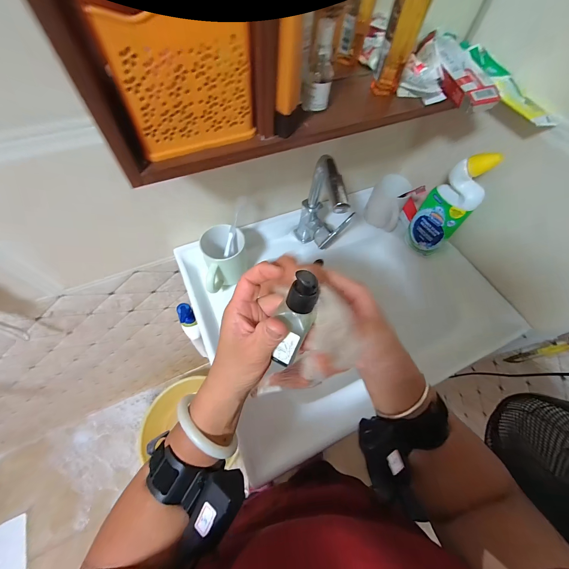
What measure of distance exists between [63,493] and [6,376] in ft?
2.375

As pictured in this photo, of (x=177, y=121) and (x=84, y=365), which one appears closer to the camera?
(x=177, y=121)

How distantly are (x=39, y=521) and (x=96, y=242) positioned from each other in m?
1.326

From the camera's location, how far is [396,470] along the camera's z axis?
0.247 m

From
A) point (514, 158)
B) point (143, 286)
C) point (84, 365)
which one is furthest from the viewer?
point (84, 365)

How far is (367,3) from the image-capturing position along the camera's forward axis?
35.7cm

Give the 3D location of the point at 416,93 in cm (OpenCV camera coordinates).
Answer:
(19.2, -27.8, 37.4)

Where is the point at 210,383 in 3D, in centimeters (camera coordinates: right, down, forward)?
(-7.0, 9.2, 24.1)

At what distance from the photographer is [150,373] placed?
3.696 ft

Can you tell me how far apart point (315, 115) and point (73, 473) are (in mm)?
1671

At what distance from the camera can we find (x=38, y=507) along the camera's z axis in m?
1.073

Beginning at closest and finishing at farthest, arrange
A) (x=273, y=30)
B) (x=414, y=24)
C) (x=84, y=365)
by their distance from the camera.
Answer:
(x=273, y=30) → (x=414, y=24) → (x=84, y=365)

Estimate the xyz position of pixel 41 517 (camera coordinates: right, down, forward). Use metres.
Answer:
(-0.984, 0.944, 1.039)

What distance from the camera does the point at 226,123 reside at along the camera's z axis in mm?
290

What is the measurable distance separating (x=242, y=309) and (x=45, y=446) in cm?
169.7

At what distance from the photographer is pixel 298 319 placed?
20.3 centimetres

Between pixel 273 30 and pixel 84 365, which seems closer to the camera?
pixel 273 30

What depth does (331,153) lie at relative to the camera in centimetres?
61.3

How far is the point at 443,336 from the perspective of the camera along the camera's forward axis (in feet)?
1.730

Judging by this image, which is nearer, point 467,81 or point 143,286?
point 467,81

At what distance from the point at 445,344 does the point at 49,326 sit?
86.5 cm

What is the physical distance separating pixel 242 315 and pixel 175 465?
14.6 cm

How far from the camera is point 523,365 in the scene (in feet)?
2.238
